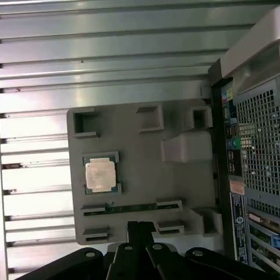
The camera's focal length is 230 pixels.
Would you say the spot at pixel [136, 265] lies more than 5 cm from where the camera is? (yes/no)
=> Yes
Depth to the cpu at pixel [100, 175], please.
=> I'd estimate 32.6 cm.
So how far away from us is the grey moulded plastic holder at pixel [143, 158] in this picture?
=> Approximately 34.8 cm.
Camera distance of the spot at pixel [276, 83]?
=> It's 23.5 cm away.
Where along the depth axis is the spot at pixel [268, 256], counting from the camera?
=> The spot at pixel [268, 256] sits about 29.1 cm away.
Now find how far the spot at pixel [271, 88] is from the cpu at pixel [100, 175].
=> It's about 23.1 cm.
